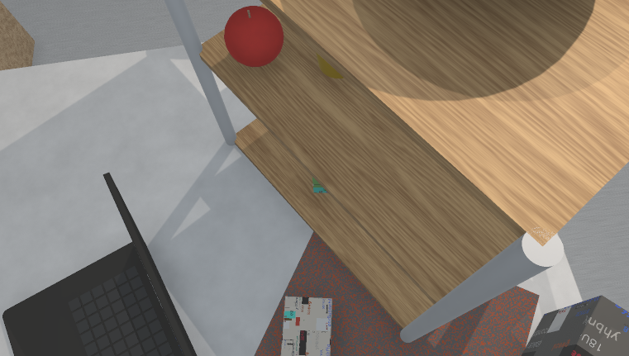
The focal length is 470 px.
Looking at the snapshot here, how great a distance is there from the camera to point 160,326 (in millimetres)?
696

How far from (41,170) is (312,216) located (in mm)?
490

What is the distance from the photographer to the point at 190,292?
0.730 m

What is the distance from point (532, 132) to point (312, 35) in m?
0.151

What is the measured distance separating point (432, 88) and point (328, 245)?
48.0 cm

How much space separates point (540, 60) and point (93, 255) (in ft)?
2.340

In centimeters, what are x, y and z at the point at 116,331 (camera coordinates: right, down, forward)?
(-29.6, 23.0, 69.6)

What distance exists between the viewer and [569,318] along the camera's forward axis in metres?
0.594

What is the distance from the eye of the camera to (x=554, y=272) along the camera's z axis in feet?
2.374

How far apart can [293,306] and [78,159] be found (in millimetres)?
487

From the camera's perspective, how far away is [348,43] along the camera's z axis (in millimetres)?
308

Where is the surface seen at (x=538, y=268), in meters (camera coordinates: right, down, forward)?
(0.120, 0.049, 0.249)

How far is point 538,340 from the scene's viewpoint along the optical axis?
0.648 meters

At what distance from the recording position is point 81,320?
0.705 m

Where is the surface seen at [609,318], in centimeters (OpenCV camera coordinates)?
(34.1, 16.2, 53.7)

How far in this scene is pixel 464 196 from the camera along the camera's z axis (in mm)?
514

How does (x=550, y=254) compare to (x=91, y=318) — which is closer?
(x=550, y=254)

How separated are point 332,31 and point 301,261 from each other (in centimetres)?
48.9

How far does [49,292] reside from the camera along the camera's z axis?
28.50 inches
